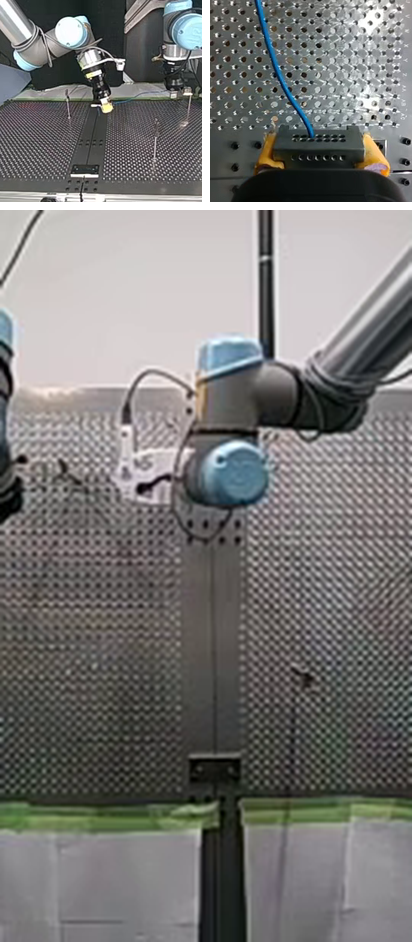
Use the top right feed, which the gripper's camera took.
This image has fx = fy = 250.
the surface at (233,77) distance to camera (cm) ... 33.7
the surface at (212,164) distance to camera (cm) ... 34.3
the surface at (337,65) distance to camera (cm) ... 34.9
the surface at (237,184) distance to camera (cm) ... 34.8
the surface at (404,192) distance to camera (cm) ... 37.1
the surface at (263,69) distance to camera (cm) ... 34.0
